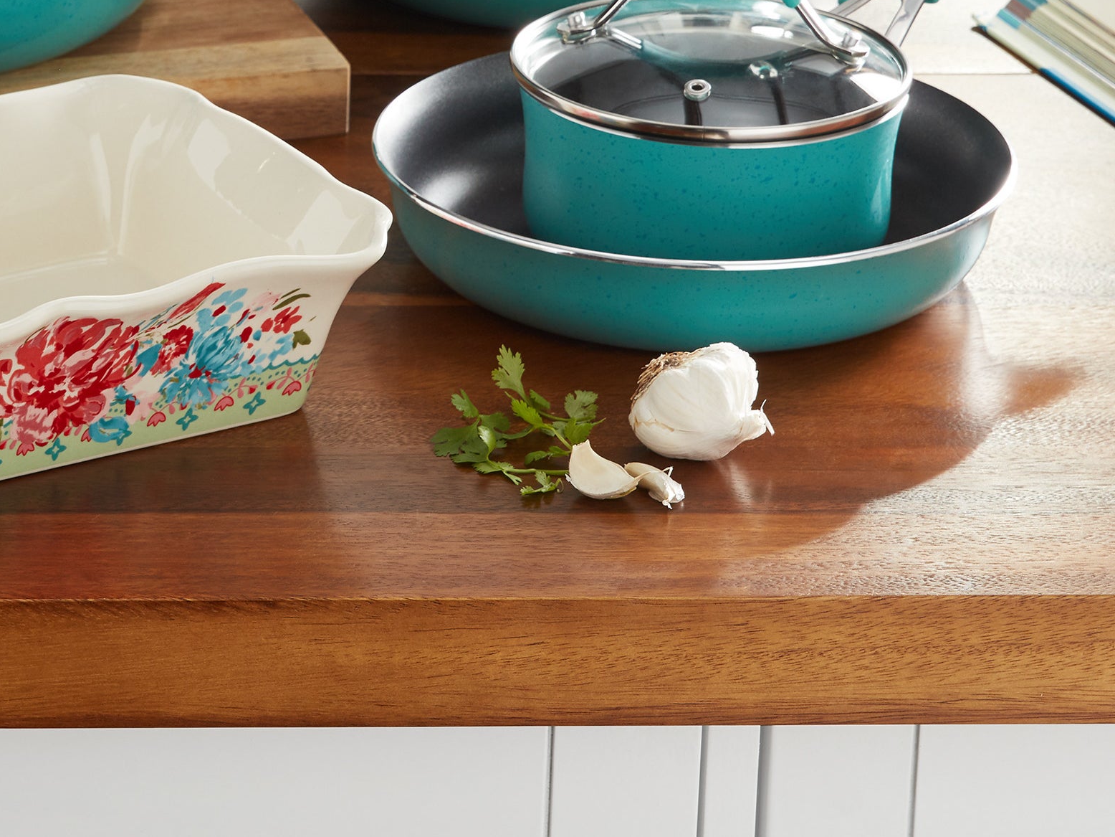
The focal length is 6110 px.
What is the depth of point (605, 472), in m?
2.221
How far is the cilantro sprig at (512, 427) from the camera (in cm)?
224.7
